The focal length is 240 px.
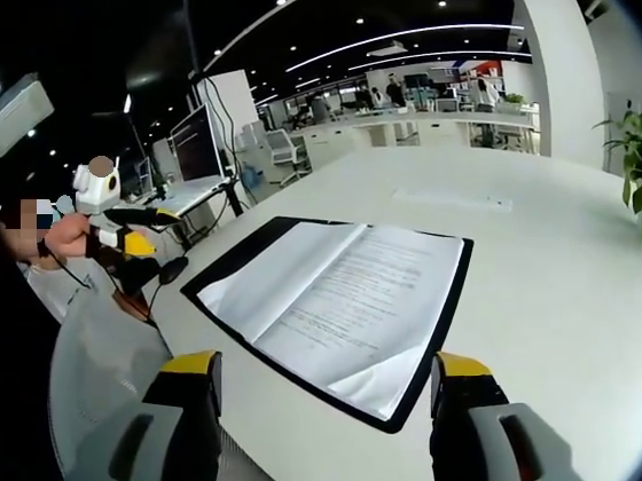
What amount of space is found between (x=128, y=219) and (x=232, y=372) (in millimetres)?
292

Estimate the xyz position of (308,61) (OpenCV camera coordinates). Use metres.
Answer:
(-0.278, -4.189, 4.503)

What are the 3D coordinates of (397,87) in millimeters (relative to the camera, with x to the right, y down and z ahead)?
(1691, -3451, 4452)

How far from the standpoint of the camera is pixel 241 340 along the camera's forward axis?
0.29 metres

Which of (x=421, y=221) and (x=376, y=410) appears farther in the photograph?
(x=421, y=221)

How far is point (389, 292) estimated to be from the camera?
293 mm

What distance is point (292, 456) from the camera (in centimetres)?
15.1

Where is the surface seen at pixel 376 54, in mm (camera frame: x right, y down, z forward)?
(1333, -4549, 4485)

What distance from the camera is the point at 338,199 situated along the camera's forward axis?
0.64 metres

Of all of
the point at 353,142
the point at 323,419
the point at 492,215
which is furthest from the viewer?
the point at 353,142

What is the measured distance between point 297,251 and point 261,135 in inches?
147.22

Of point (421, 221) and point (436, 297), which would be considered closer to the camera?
point (436, 297)

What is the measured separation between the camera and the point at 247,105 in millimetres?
4125

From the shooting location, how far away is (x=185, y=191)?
0.72m

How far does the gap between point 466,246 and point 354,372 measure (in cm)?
26.4

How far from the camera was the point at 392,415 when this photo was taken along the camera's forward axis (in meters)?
0.17

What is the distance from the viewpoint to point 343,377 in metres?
0.21

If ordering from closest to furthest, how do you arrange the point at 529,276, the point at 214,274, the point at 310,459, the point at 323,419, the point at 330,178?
the point at 310,459 < the point at 323,419 < the point at 529,276 < the point at 214,274 < the point at 330,178

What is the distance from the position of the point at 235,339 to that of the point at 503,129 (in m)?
4.41

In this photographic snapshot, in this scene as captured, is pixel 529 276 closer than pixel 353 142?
Yes

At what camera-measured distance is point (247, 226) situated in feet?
2.13

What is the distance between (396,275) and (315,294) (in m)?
0.11

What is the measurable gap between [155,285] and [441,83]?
5373 millimetres
